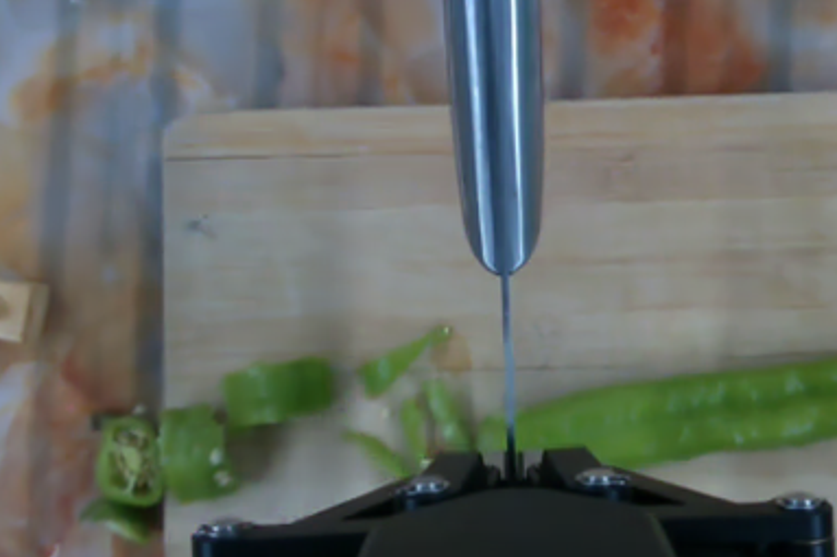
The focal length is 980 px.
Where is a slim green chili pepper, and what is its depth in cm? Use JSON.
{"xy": [274, 392], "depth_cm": 35.3}
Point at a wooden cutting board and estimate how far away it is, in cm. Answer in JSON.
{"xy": [803, 223], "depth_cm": 36.2}
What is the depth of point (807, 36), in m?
0.384
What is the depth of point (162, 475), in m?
0.358
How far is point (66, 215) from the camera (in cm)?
39.1
